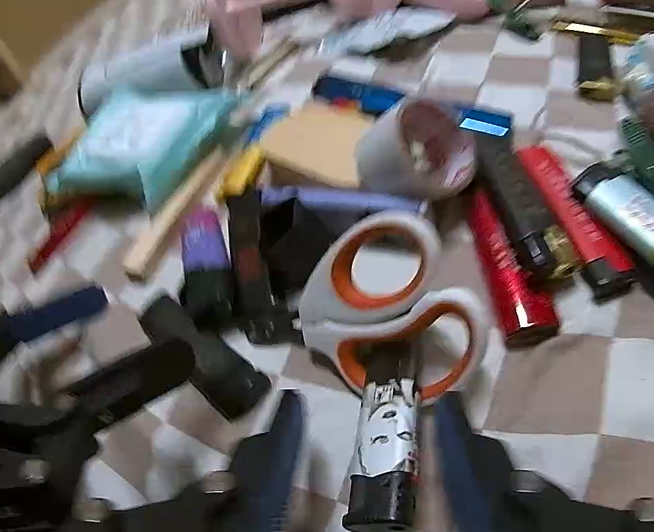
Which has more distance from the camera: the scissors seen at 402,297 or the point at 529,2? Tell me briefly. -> That's the point at 529,2.
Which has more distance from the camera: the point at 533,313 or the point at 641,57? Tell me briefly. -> That's the point at 641,57.
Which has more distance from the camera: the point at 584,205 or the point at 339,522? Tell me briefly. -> That's the point at 584,205.
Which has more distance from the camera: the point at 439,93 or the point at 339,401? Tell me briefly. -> That's the point at 439,93.
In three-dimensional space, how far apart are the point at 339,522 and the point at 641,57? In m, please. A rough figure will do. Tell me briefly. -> Estimated: 0.26 m.
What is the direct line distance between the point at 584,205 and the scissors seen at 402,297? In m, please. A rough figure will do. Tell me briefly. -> That's roughly 0.09 m.
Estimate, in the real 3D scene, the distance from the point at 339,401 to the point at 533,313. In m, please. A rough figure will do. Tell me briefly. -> roughly 0.08 m
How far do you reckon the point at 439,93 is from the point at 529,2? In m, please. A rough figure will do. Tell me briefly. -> Close to 0.14 m.
